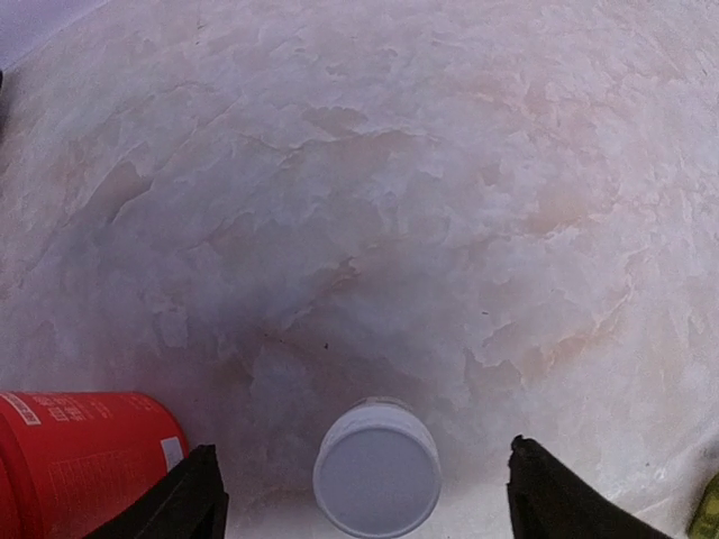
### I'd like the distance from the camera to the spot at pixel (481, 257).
14.9 cm.

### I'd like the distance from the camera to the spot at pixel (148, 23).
20.2 cm.

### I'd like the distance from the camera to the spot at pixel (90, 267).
15.9 cm.

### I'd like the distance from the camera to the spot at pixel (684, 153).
15.7 cm.

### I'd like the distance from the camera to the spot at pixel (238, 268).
15.4 cm.

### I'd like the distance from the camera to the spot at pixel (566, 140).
16.0 cm.

